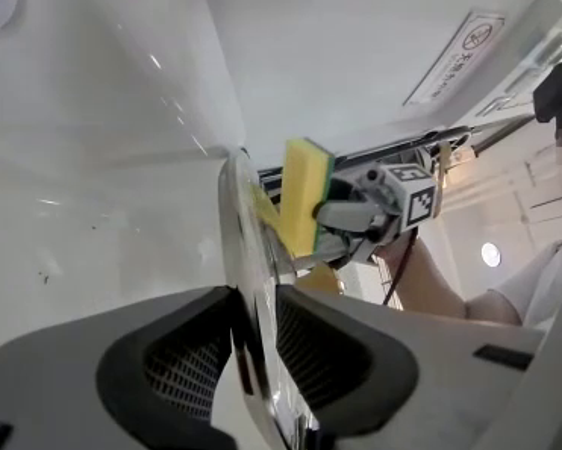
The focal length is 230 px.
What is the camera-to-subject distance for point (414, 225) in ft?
1.00

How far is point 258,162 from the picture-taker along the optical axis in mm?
500

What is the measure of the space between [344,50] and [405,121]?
0.36m

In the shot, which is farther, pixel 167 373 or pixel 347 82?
pixel 347 82

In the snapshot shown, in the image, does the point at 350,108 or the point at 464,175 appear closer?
the point at 350,108

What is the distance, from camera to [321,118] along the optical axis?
395 mm

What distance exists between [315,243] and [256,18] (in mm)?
263

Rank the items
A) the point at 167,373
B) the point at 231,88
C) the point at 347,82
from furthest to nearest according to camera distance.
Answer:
the point at 347,82 → the point at 231,88 → the point at 167,373

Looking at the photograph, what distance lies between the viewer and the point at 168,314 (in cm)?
7.6

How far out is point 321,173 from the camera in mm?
248

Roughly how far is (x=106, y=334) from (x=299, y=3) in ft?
0.88

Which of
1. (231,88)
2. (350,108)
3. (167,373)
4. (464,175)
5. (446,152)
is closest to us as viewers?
(167,373)

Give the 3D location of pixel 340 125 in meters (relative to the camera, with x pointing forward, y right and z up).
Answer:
(0.441, 0.128, 0.203)

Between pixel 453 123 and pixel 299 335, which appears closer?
pixel 299 335

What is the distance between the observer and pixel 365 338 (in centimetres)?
6.7

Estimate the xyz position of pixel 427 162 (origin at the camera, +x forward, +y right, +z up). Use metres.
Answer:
(0.787, 0.567, 0.211)

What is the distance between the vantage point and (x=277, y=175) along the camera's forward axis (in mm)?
566

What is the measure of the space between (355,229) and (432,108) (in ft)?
1.49

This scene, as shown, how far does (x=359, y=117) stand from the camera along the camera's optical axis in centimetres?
43.0

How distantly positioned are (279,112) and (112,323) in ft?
1.14

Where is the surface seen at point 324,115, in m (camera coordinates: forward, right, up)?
(0.386, 0.085, 0.197)

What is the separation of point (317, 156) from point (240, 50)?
0.14 m

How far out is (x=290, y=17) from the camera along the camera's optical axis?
16.5 centimetres
